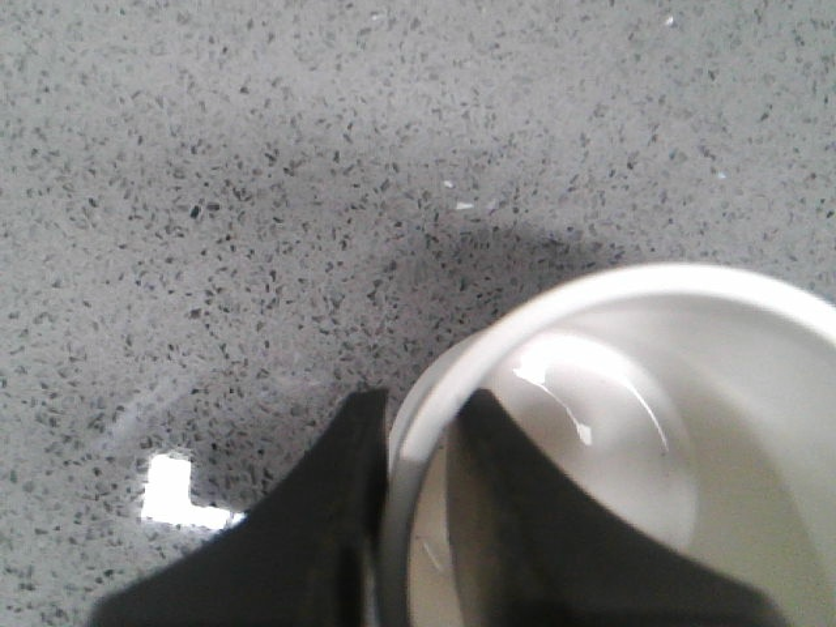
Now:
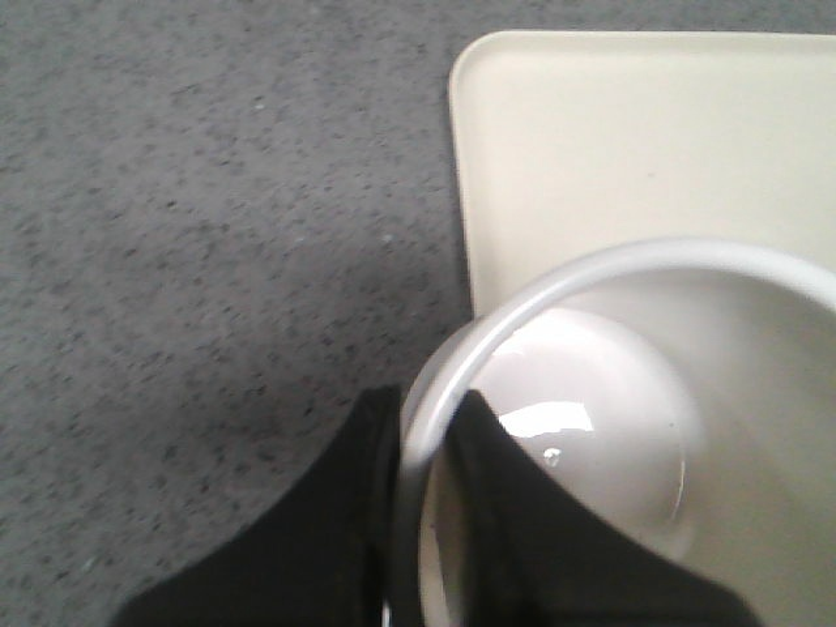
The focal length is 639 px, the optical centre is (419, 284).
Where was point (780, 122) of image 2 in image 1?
out of view
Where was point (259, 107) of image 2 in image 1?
out of view
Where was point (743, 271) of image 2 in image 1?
moved
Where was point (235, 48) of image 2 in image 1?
out of view
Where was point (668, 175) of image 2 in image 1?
out of view
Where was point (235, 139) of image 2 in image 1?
out of view
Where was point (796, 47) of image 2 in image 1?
out of view
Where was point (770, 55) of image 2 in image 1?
out of view
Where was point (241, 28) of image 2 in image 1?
out of view
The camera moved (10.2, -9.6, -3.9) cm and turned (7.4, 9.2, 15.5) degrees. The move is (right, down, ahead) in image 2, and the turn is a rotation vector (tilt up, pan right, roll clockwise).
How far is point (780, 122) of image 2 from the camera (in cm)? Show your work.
Same point in image 1: out of view, so can't triangulate
Estimated depth: about 33.8 cm
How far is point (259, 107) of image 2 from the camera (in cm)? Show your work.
Same point in image 1: out of view, so can't triangulate
Estimated depth: about 29.1 cm
